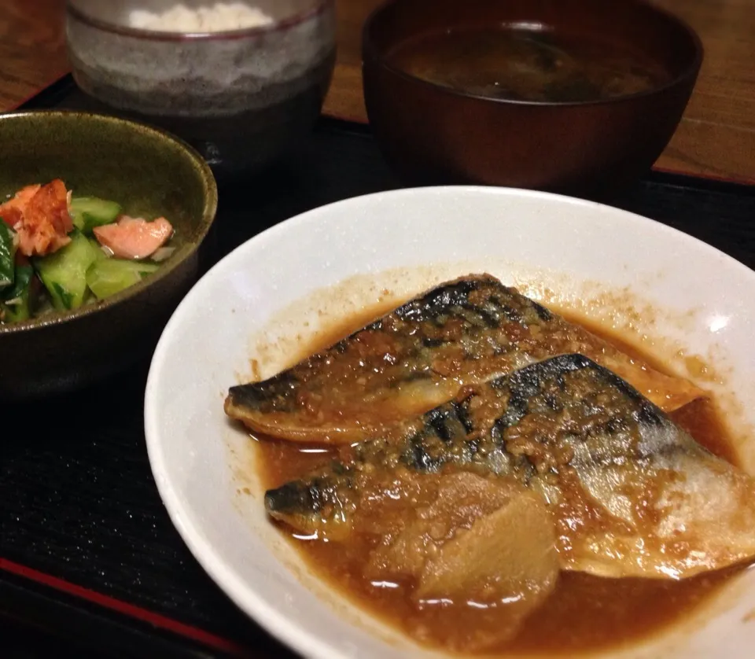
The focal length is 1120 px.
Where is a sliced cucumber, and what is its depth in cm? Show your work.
Position in the image: (68, 271)
Edge pixels: (55, 307), (81, 233)
Apparent size = √((81 - 55)² + (307 - 233)²) = 78 px
Real size ≈ 2.3 cm
Depth = focal length · real size / apparent size = 1120 · 2.3 / 78 = 33.0 cm
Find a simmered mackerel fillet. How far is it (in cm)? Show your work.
Position in the image: (429, 365)
Edge pixels: (225, 404), (697, 388)
Apparent size = √((697 - 225)² + (404 - 388)²) = 472 px
Real size ≈ 13.4 cm
Depth = focal length · real size / apparent size = 1120 · 13.4 / 472 = 31.8 cm
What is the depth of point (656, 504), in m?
0.281
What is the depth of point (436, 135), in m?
0.356
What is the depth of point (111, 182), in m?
0.363
